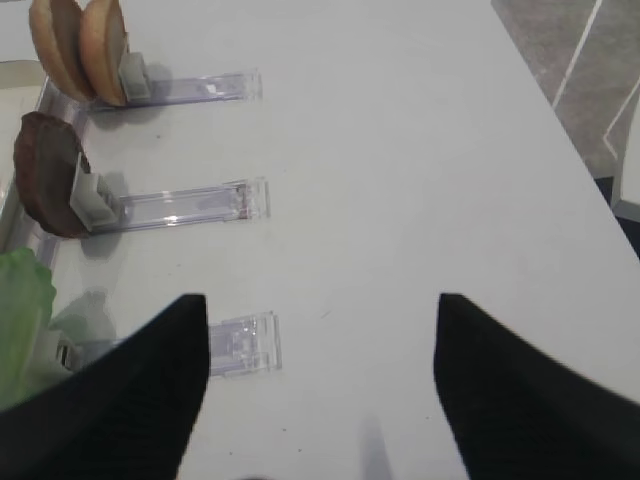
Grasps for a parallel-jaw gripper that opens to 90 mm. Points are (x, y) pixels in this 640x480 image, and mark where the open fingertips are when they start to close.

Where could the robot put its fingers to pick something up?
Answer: [[12, 167], [86, 149]]

